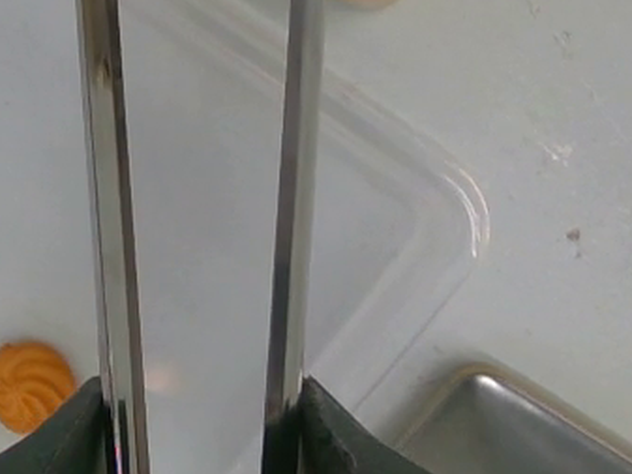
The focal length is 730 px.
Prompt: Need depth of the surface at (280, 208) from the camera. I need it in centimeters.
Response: 26.2 centimetres

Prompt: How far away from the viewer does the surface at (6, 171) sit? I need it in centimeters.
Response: 27.6 centimetres

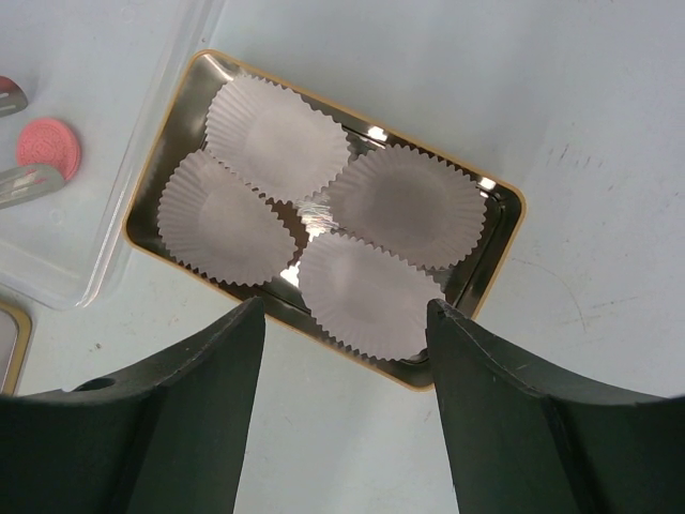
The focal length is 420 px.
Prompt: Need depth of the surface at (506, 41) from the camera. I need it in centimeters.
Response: 24.3 centimetres

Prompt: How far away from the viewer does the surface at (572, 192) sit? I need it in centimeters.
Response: 24.4 centimetres

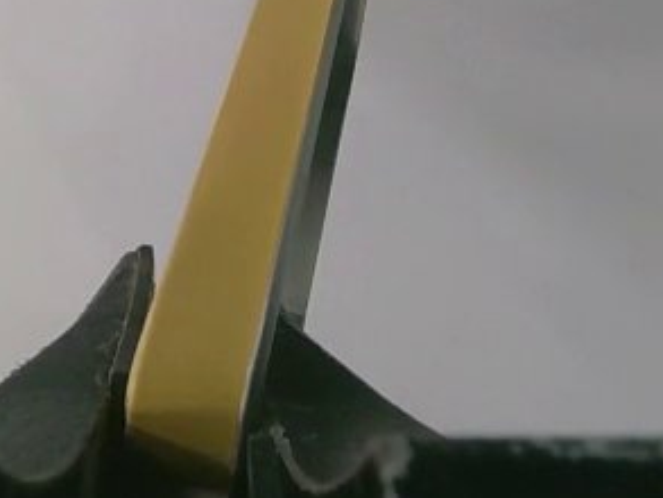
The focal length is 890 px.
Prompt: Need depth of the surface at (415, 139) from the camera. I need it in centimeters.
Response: 69.3 centimetres

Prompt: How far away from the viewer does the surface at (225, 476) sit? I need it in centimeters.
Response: 8.0 centimetres

